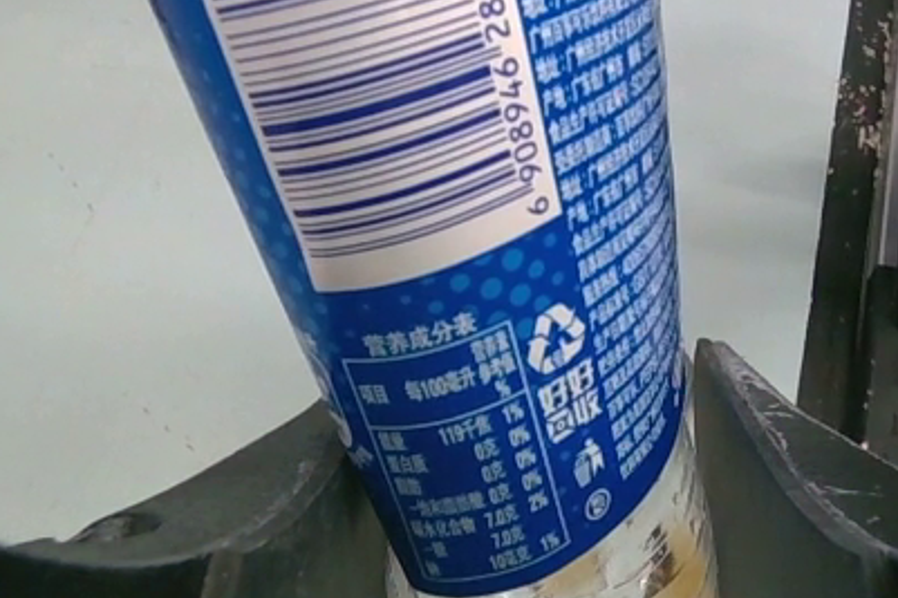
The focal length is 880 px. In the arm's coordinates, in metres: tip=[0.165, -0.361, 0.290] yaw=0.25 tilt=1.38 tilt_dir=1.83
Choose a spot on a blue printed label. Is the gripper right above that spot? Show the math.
Blue printed label: at (431, 117)
Spot straight below the gripper: (558, 361)
Error right in the picture ~ -0.009 m
Error up in the picture ~ -0.007 m (as if seen from straight overhead; perspective puts the point's pixel above the landing spot)
Picture right, in the arm's axes = (cos(yaw), sin(yaw)) = (cos(0.25), sin(0.25)) = (0.969, 0.247)
Picture up, in the arm's axes = (-sin(yaw), cos(yaw)) = (-0.247, 0.969)
Move = error right * picture right + error up * picture up = -0.009 * (0.969, 0.247) + (-0.007) * (-0.247, 0.969) = (-0.007, -0.009) m
Target = tip + move = (0.165, -0.361) + (-0.007, -0.009) = (0.158, -0.370) m
Length of the move = sqrt((-0.007)**2 + (-0.009)**2) = 0.011 m
Lined up (within 0.02 m)? 0.011 < 0.02, so yes
